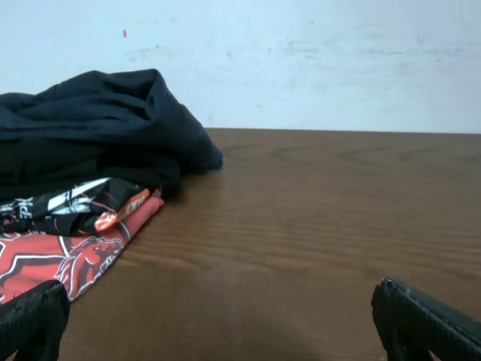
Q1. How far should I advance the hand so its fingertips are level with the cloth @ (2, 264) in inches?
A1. about 6.0 inches

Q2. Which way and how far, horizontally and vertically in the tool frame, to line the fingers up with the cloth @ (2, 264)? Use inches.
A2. left: 7.6 inches, down: 4.7 inches

